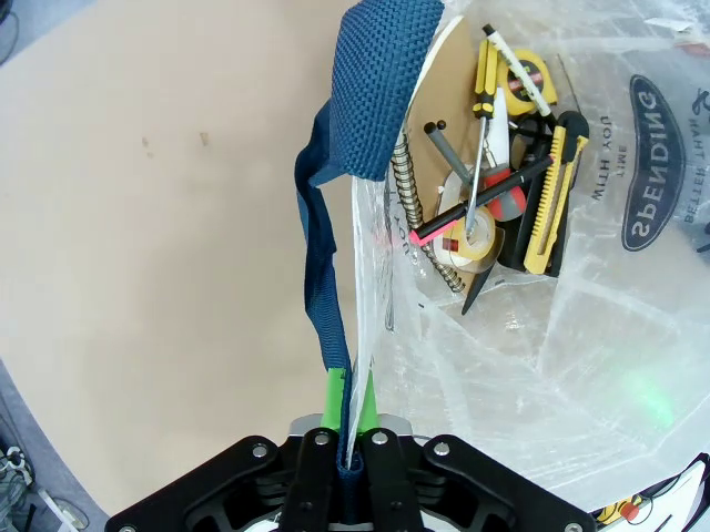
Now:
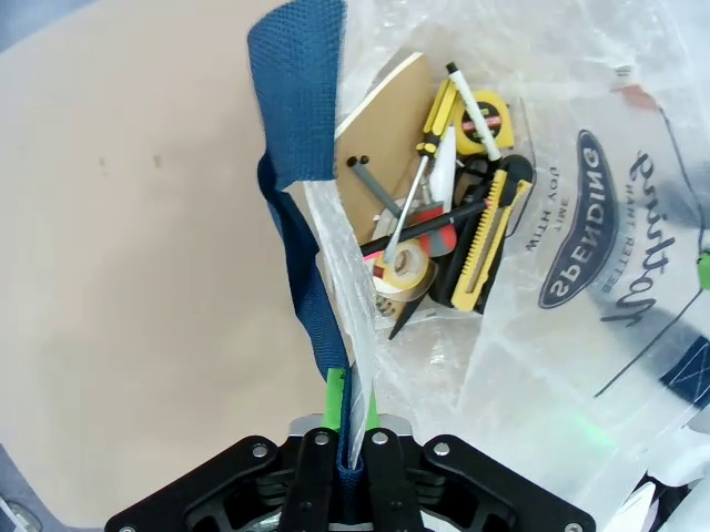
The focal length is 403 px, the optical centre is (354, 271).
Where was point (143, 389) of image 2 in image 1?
[197, 370]
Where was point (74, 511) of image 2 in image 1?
[123, 501]
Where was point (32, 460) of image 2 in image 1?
[79, 450]
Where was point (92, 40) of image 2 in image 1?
[129, 19]
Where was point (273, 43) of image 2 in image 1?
moved
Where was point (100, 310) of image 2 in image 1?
[150, 290]
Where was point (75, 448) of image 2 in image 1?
[125, 435]
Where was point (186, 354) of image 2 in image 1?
[242, 330]
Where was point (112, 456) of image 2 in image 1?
[164, 441]
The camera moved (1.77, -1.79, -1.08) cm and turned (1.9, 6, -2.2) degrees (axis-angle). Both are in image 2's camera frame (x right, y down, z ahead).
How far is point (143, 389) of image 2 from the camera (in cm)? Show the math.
In image 1: (197, 370)
Lens distortion: too large to triangulate
Depth: about 36.7 cm
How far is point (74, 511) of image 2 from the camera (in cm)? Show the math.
In image 1: (123, 501)
Lens distortion: too large to triangulate
Depth: about 38.4 cm
